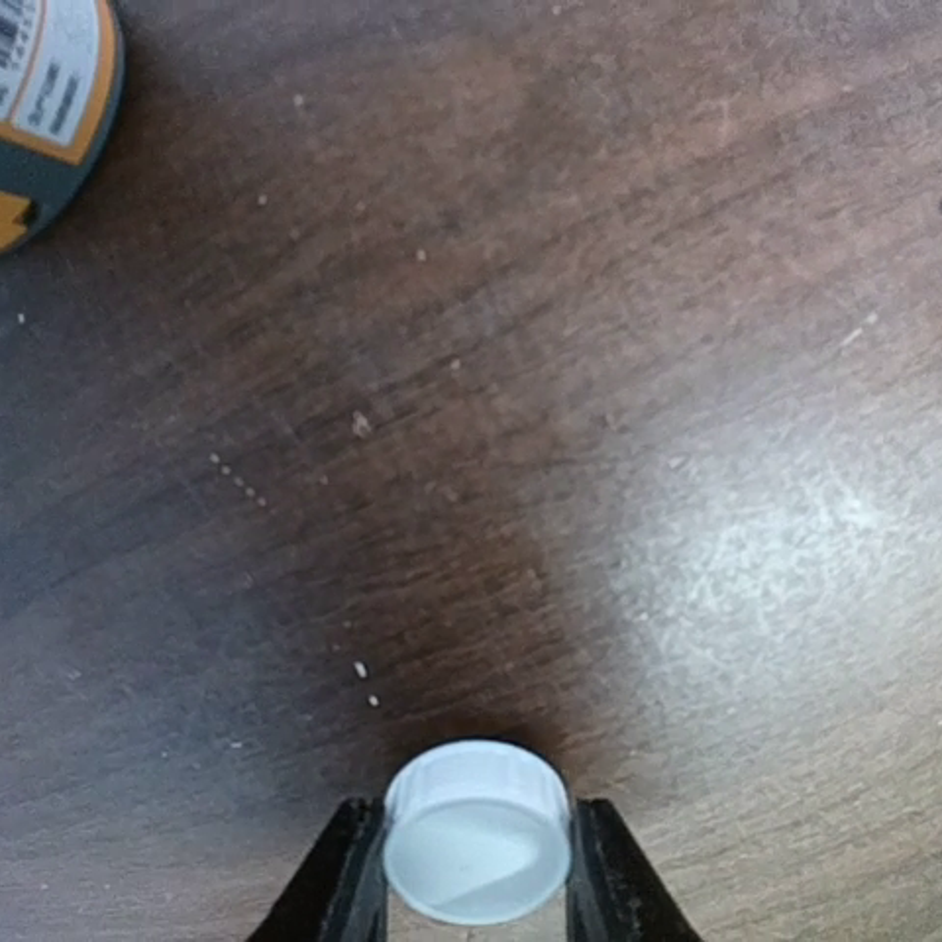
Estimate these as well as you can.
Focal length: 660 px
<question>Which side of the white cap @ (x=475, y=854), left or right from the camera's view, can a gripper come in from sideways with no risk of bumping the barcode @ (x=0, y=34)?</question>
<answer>right</answer>
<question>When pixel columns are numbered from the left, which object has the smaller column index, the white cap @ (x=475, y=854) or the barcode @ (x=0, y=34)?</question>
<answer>the barcode</answer>
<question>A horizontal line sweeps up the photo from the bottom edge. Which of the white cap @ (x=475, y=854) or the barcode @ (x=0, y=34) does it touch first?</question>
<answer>the white cap</answer>
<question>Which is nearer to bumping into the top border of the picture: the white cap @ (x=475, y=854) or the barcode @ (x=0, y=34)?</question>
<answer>the barcode</answer>
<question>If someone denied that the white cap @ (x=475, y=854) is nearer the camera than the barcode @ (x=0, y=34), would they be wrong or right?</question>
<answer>right</answer>
